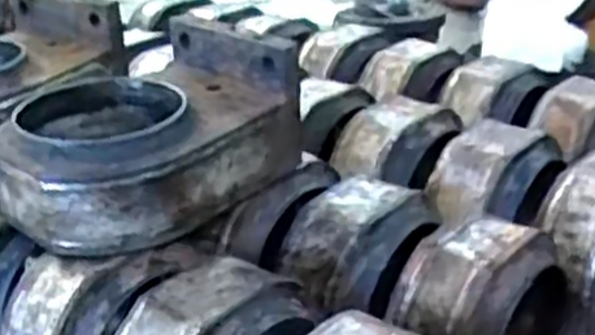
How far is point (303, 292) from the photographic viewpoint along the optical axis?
83.0 cm

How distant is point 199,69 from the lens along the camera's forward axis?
107.8cm

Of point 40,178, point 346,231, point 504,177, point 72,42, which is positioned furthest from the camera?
point 72,42

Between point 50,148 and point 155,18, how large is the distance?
1.24 meters

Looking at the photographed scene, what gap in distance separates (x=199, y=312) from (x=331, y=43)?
1.00 meters

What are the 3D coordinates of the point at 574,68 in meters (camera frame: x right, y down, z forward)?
(0.748, -0.268, 2.320)

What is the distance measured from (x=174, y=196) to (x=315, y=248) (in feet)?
0.55

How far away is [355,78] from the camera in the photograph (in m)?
1.69

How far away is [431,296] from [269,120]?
10.78 inches

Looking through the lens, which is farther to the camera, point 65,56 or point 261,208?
point 65,56

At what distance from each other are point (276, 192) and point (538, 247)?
0.997ft

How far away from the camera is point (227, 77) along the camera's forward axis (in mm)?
1032

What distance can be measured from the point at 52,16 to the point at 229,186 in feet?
1.50

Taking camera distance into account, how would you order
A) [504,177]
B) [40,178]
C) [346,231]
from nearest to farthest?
[40,178], [346,231], [504,177]

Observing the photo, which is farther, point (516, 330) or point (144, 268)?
point (516, 330)

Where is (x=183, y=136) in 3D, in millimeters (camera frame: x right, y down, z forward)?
(-117, -31, 871)

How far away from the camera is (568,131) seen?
1277mm

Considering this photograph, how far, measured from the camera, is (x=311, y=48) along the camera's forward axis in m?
1.66

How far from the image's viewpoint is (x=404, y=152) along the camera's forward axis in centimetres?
115.9

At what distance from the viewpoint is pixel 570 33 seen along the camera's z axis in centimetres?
224.3

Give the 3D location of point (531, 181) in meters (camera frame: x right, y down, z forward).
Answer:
(0.303, 0.018, 1.105)

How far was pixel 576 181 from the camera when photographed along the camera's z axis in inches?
40.81

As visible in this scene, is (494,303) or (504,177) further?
(504,177)
